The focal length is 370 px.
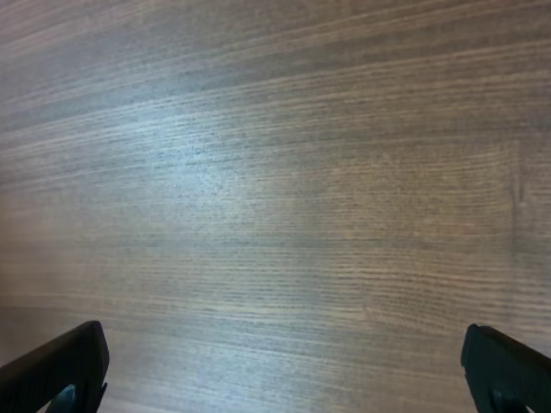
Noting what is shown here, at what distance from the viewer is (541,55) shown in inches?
6.41

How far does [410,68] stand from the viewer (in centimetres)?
18.6

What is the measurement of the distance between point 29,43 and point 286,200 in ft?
0.771

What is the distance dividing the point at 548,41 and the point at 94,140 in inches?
11.07

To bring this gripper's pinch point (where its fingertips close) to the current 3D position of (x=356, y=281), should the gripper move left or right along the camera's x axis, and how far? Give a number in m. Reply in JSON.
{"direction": "right", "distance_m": 0.043}

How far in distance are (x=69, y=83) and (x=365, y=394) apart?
295 millimetres

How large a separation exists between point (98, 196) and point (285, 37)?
0.592 feet

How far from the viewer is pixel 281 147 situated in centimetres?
22.0

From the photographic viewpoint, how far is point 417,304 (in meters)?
0.203

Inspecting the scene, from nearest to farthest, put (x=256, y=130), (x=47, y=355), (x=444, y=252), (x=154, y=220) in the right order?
1. (x=47, y=355)
2. (x=444, y=252)
3. (x=256, y=130)
4. (x=154, y=220)

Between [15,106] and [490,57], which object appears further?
[15,106]

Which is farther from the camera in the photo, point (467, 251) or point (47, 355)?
point (467, 251)

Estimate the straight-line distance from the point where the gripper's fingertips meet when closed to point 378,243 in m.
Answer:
0.124

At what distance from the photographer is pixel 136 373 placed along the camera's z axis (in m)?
0.299

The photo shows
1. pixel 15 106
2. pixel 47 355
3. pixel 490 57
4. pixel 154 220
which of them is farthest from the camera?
pixel 15 106

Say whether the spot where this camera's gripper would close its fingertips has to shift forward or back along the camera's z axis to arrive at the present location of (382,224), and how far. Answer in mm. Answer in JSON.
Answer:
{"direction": "forward", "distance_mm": 109}

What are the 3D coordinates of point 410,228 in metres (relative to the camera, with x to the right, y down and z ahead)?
(0.073, 0.012, 0.198)

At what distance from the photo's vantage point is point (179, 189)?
0.254 meters

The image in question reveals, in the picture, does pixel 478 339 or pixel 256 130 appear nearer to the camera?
pixel 478 339

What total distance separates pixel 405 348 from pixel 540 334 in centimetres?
6.8

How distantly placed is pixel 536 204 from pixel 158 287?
24.1 cm

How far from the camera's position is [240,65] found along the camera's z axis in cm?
22.2

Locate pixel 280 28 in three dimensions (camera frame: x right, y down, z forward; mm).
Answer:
(3, -100, 209)

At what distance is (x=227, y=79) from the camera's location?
22.7 centimetres

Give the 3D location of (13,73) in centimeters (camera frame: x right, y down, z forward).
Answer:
(-20.5, -10.4, 29.9)

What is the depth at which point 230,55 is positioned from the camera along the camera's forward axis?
0.733 feet

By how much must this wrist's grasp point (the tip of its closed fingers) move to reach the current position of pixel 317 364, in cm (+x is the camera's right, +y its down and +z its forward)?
(2.2, 6.5, 13.9)
